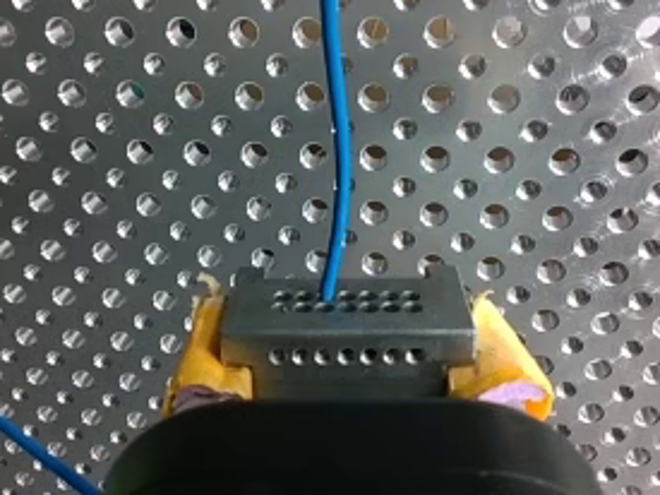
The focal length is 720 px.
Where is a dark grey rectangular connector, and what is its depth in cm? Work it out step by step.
Location: (370, 344)
Endpoints: (221, 335), (473, 332)
Size in pixels = √((473 - 221)² + (335 - 332)²) = 252 px
True size ≈ 4.3 cm
Distance from the camera = focal length · true size / size in pixels = 720 · 4.3 / 252 = 12.3 cm
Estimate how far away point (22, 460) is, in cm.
32.6
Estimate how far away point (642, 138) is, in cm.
22.3
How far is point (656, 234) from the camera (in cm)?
23.6
